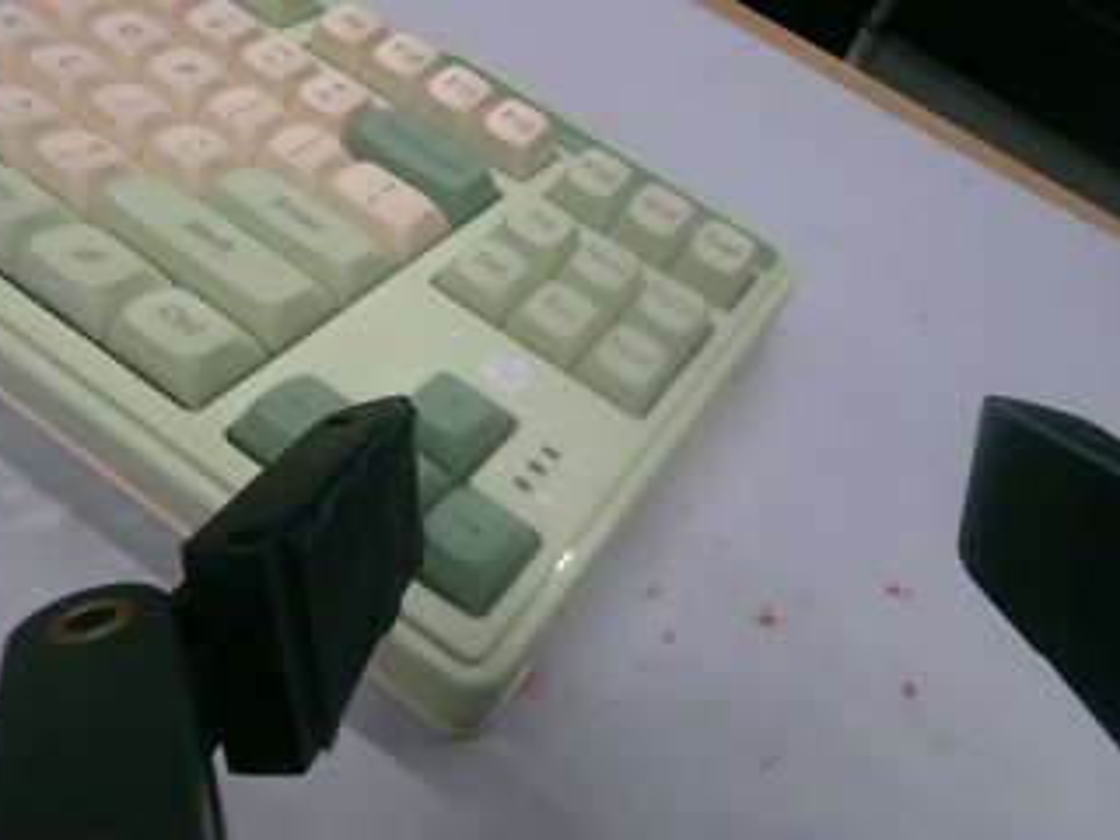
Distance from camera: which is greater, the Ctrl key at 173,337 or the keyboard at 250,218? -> keyboard
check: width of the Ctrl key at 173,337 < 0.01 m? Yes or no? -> No
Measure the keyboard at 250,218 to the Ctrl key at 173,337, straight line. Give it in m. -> 0.038
